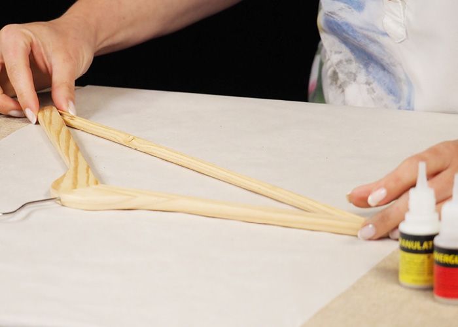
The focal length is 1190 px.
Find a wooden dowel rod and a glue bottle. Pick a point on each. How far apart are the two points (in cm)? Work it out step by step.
Wooden dowel rod: pixel (207, 169), depth ≈ 135.8 cm
Glue bottle: pixel (418, 235), depth ≈ 105.9 cm
Gap across the image ≈ 20.2 cm
Depth gap = 135.8 − 105.9 = 29.9 cm
Straight-line distance = √(gap across the image² + depth gap²) = √(20.2² + 29.9²) = 36.1 cm
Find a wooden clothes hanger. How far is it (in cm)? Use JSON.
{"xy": [148, 200], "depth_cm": 127.1}
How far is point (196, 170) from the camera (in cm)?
137.2
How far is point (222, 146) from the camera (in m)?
1.45
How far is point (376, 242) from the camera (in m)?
1.19
